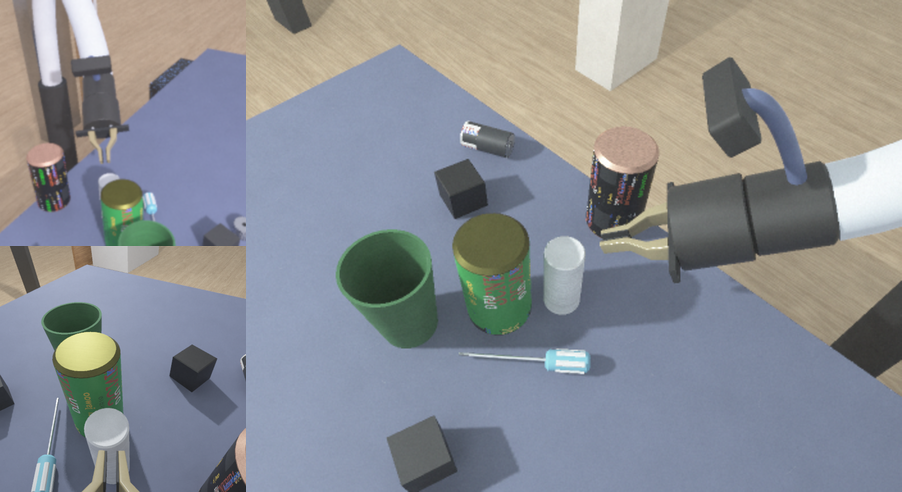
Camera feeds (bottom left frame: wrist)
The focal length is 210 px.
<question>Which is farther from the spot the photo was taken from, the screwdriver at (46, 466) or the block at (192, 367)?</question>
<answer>the block</answer>
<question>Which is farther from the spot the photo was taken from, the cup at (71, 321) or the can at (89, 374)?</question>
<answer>the cup</answer>
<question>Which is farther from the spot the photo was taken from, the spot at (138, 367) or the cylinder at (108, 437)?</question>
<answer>the spot at (138, 367)</answer>
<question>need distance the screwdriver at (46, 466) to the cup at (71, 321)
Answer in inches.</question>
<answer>about 7.8 in</answer>
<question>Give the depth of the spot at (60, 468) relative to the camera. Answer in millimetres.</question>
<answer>about 241 mm</answer>
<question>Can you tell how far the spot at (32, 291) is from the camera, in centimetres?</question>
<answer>about 58.2 cm</answer>
